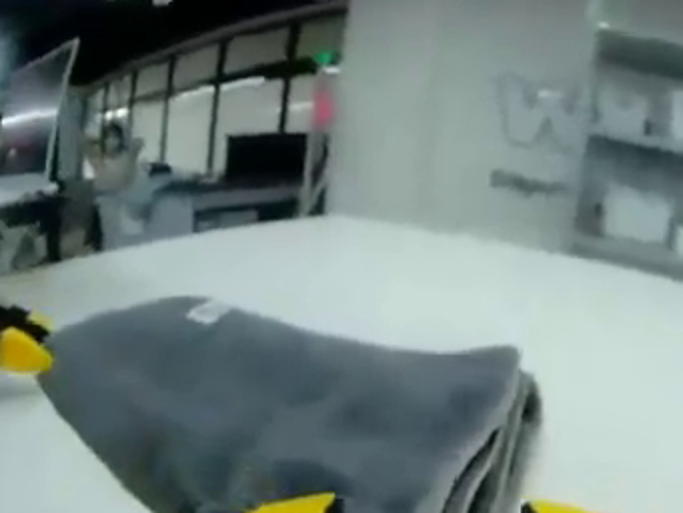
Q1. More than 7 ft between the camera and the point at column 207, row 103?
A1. Yes.

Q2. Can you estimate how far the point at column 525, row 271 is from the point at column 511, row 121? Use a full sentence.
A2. The estimated distance from the point at column 525, row 271 to the point at column 511, row 121 is 6.9 ft.

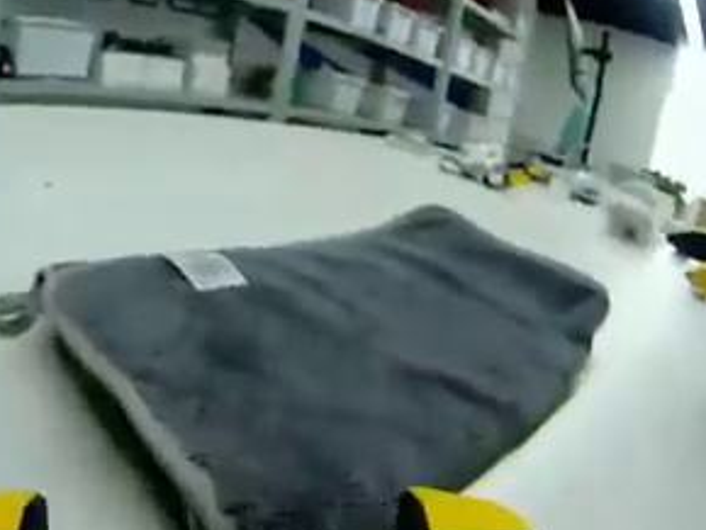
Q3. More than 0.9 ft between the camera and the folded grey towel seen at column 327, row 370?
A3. No.

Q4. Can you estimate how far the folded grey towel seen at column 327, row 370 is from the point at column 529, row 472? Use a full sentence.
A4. The estimated distance from the folded grey towel seen at column 327, row 370 to the point at column 529, row 472 is 0.4 ft.

